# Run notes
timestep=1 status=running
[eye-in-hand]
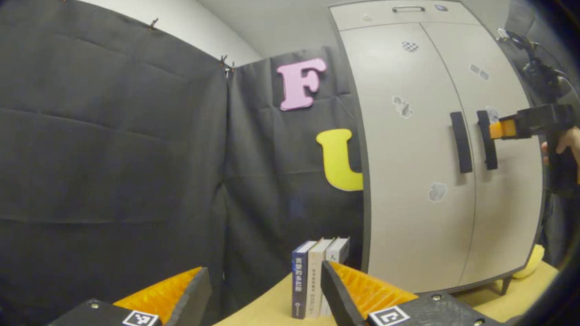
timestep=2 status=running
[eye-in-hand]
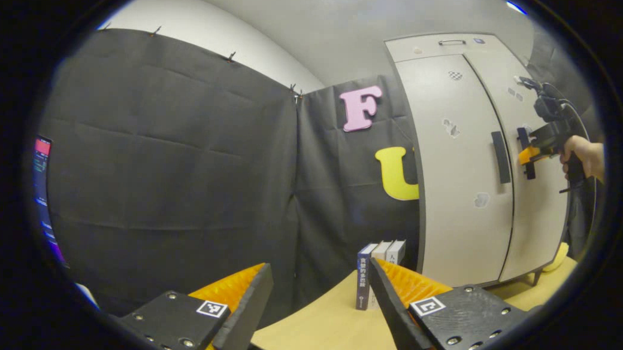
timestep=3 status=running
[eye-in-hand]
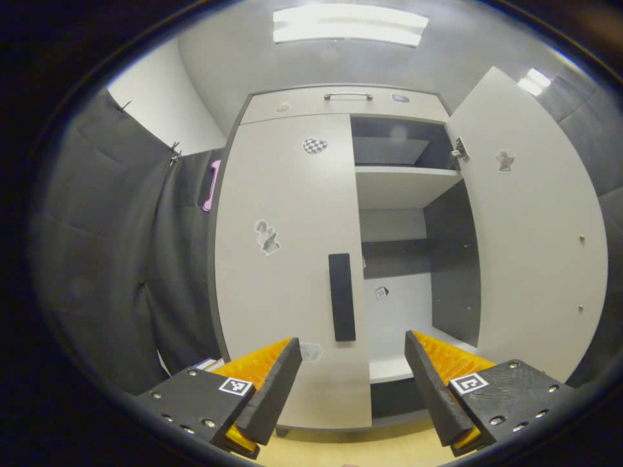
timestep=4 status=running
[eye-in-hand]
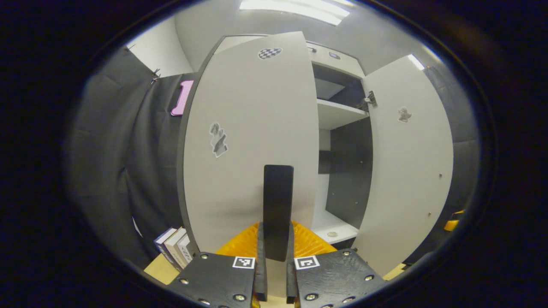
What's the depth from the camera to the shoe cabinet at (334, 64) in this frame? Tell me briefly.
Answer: I'd estimate 309 millimeters.
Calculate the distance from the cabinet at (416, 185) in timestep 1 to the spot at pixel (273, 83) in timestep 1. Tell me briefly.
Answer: approx 1054 millimeters
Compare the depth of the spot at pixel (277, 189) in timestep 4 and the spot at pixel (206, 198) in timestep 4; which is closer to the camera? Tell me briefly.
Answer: The spot at pixel (277, 189) in timestep 4.
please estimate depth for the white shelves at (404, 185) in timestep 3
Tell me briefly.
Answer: Around 421 millimeters.
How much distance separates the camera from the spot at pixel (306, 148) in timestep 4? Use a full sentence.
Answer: The camera is 208 millimeters from the spot at pixel (306, 148) in timestep 4.
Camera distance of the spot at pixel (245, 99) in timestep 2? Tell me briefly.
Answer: It's 950 millimeters away.
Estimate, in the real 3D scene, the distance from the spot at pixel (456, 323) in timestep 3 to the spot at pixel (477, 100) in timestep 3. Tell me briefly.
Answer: Close to 603 millimeters.
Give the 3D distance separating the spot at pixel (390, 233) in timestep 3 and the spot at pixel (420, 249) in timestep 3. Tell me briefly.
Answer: Best guess: 113 millimeters.
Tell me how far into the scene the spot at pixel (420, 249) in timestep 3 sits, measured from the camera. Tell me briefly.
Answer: I'd estimate 581 millimeters.
